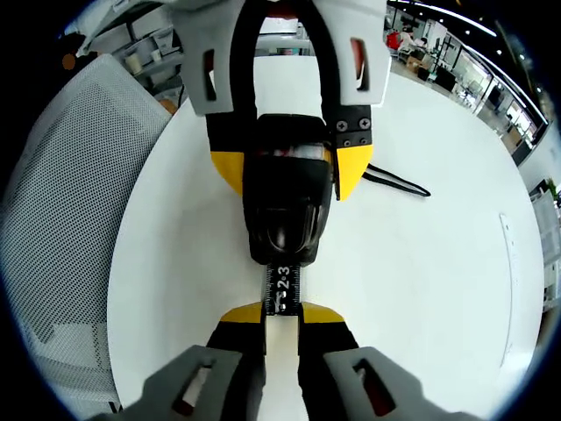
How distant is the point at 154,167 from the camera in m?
0.180

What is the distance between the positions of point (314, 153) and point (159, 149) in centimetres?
22.0

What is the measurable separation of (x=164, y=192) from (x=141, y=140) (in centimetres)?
12.3

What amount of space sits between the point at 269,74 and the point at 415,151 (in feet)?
0.931

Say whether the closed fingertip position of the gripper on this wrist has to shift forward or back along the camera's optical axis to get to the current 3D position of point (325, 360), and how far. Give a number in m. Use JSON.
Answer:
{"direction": "back", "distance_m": 0.075}

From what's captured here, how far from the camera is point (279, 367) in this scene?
0.334ft

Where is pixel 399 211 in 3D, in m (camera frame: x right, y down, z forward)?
(0.111, -0.005, 0.152)

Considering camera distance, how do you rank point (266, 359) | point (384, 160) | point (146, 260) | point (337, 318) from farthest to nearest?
point (384, 160), point (146, 260), point (266, 359), point (337, 318)

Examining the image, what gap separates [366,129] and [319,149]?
3.0 cm

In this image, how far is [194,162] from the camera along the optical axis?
180mm

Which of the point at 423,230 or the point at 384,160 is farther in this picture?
the point at 384,160

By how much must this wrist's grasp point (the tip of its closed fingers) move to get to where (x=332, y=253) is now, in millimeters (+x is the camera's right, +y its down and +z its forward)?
(34, -34, 13)

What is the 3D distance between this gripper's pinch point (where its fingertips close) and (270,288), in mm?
20

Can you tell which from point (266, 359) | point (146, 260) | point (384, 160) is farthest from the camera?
point (384, 160)

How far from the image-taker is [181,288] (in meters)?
0.126

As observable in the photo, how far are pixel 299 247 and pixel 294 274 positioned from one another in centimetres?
4.0

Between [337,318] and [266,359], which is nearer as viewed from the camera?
[337,318]

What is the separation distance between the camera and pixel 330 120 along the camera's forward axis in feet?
0.261

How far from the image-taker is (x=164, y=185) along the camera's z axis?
0.169 m

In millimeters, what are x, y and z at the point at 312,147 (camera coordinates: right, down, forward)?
(13, -31, 78)

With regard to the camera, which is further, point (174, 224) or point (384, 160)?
point (384, 160)

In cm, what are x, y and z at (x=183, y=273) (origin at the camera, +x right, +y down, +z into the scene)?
(-8.1, 4.6, 13.1)

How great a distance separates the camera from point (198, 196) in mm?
161

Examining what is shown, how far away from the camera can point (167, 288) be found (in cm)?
12.5

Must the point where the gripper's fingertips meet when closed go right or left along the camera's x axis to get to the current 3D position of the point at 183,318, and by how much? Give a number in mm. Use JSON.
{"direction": "left", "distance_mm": 83}

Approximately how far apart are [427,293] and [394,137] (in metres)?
0.194

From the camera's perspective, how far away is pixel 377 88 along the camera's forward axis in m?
0.063
